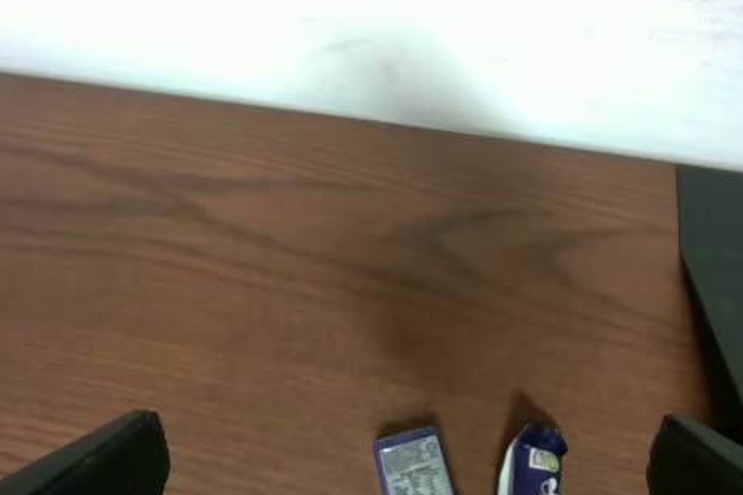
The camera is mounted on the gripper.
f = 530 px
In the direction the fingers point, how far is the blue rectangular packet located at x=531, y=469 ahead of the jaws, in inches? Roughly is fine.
6 inches.
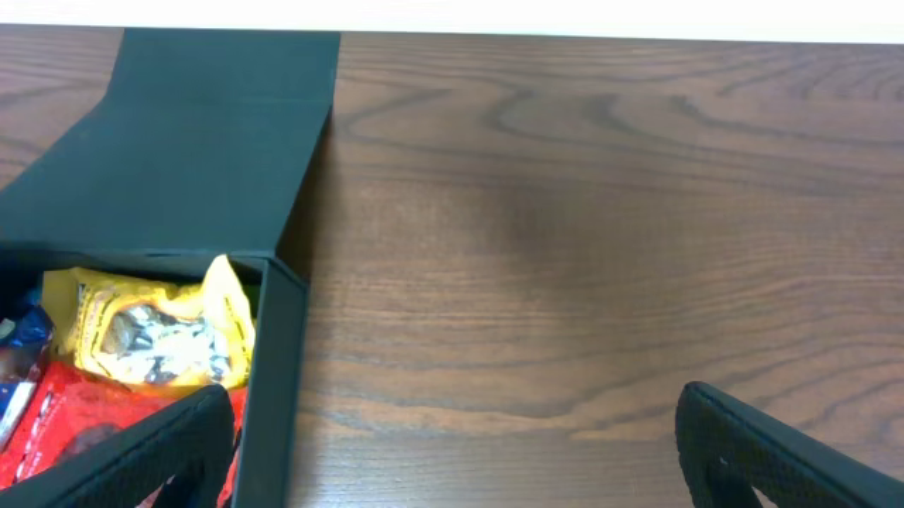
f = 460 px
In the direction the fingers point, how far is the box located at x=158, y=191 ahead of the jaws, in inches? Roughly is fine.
9 inches.
